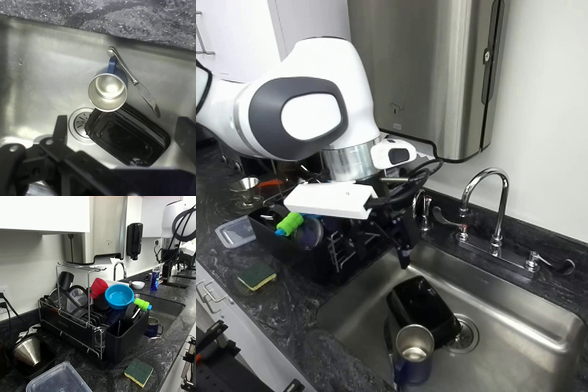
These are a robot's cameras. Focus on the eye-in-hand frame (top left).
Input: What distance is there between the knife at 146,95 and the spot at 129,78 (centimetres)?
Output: 6.3 centimetres
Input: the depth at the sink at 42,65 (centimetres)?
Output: 55.1 centimetres
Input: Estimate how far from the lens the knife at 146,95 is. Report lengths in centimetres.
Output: 53.2 centimetres
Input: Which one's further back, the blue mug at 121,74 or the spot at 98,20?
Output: the blue mug at 121,74
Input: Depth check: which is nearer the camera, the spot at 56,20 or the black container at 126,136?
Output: the spot at 56,20
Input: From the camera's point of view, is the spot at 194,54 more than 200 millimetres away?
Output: yep
